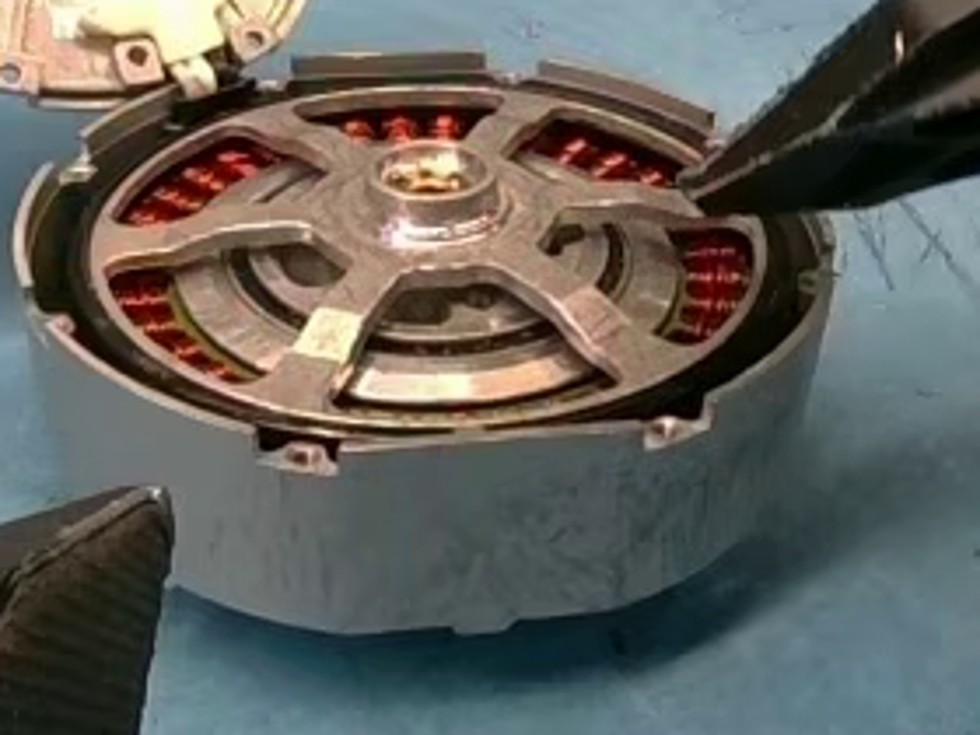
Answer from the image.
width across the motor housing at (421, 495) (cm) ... 8.3
